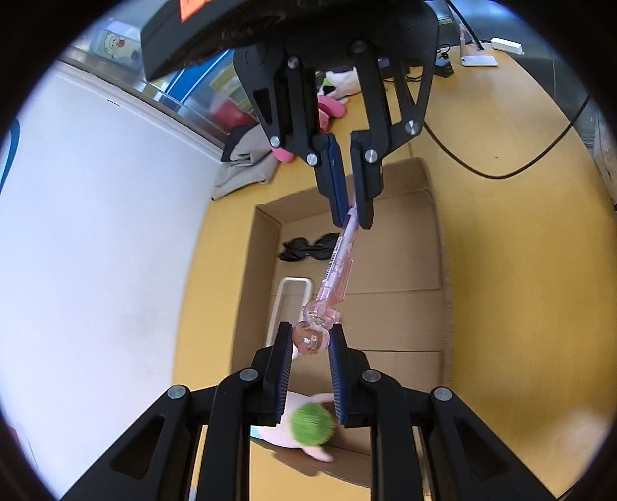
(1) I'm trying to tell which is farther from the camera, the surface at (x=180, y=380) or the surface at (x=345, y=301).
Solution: The surface at (x=180, y=380)
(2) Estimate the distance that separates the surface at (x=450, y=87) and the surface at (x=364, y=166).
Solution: 53.0 centimeters
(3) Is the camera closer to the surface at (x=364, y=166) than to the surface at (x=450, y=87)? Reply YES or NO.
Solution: YES
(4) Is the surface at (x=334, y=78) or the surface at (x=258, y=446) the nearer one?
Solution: The surface at (x=258, y=446)
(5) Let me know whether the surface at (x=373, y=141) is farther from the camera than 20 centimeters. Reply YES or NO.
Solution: NO
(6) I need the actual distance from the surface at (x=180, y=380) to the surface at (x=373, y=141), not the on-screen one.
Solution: 88.2 centimeters
